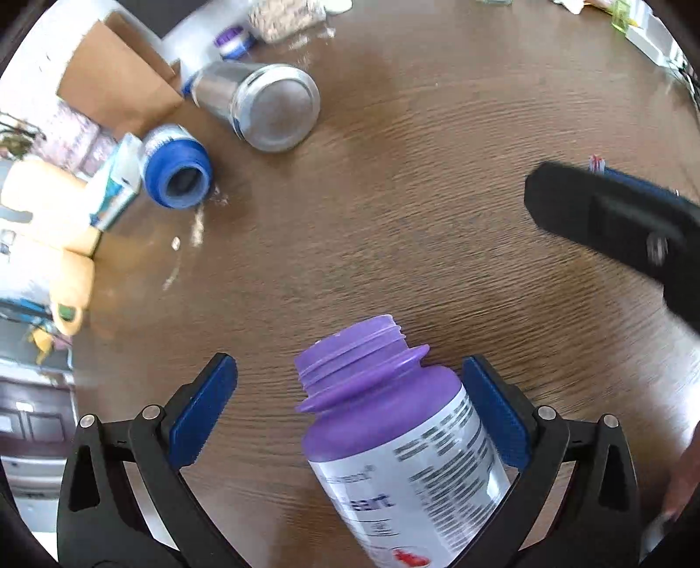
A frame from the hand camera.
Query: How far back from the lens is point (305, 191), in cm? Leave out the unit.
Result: 15.4
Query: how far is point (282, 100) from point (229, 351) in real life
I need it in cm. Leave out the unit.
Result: 16.0
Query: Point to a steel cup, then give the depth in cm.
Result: (263, 103), 13.5 cm
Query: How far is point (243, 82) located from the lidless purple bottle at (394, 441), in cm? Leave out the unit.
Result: 20.3
